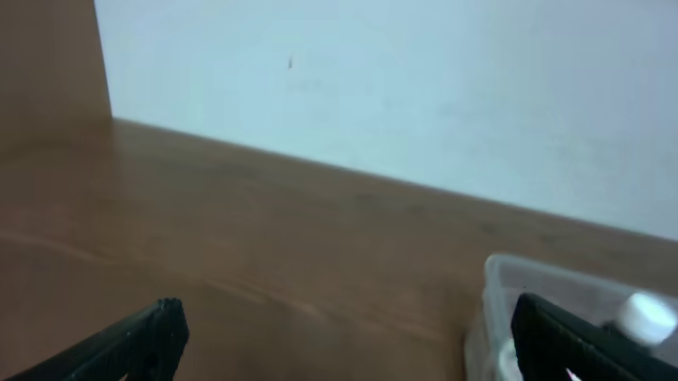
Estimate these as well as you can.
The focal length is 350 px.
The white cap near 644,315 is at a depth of 24.0 cm.
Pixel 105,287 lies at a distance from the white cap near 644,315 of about 45.0 cm.
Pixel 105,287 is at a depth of 32.8 cm.
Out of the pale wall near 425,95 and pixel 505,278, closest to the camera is pixel 505,278.
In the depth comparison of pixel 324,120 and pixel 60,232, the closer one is pixel 60,232.
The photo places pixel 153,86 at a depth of 64.0 cm.
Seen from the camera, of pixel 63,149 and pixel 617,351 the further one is pixel 63,149.
